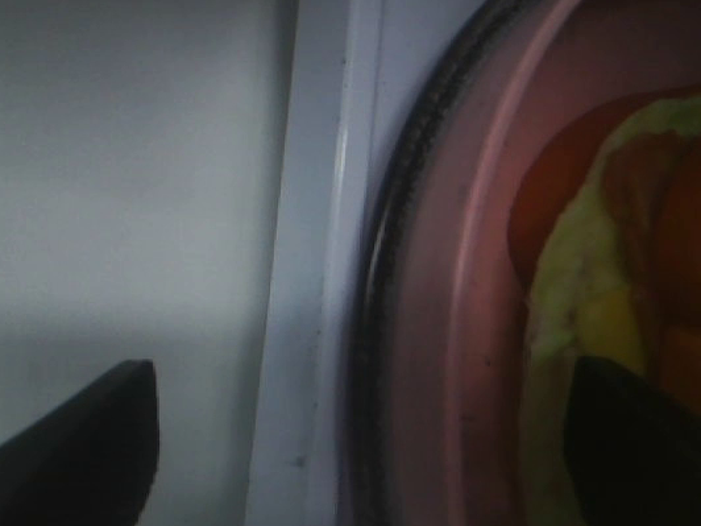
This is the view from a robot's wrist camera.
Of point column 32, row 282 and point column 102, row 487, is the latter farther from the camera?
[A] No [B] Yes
[A] No
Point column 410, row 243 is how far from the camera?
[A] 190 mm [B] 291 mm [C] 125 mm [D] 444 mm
[C] 125 mm
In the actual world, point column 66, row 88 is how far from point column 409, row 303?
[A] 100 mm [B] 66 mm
[A] 100 mm
